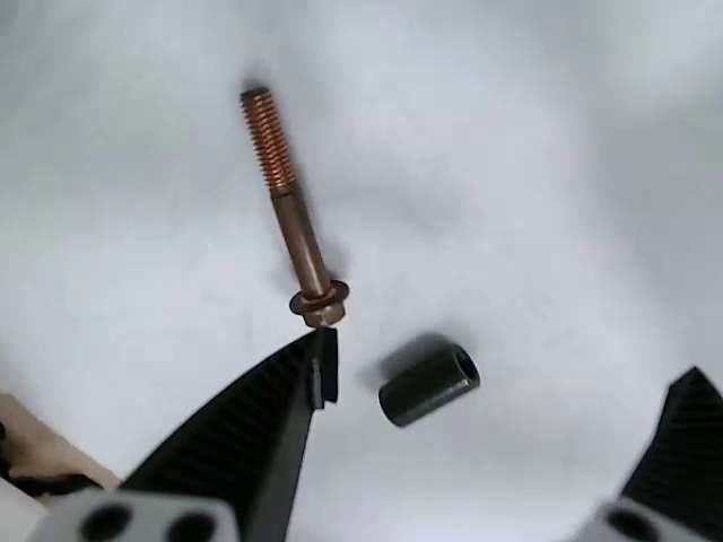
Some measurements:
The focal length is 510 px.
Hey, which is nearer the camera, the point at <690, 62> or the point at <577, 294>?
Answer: the point at <690, 62>
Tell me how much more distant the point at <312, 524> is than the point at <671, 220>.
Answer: 8.5 centimetres
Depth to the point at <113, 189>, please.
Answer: 16.5 centimetres
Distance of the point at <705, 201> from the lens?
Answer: 14.9 centimetres
